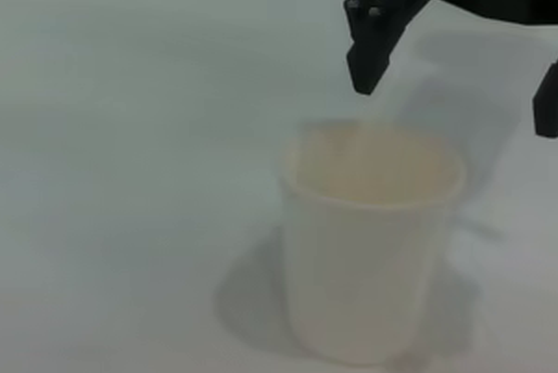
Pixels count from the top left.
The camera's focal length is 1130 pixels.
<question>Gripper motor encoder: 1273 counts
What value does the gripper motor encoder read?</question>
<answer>The gripper motor encoder reads 1273 counts.</answer>
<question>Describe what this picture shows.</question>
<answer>A plain white cup stands on a pale surface beneath the black fingers of a gripper, with soft shadows around it.</answer>
<question>How far does the camera sit from the paper cup at (366, 240), in cm? Reply in plain English.</question>
<answer>Close to 42.4 centimeters.</answer>
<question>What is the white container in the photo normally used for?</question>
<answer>Holding drinks</answer>
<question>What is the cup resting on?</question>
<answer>The cup is resting on a pale, plain surface.</answer>
<question>Let's figure out how wide the paper cup at (366, 240) is. (Unit: cm) Reply in plain English.</question>
<answer>Maybe 6.4 centimeters.</answer>
<question>How much length does the paper cup at (366, 240) have, in cm? Reply in plain English.</question>
<answer>Approximately 9.9 centimeters.</answer>
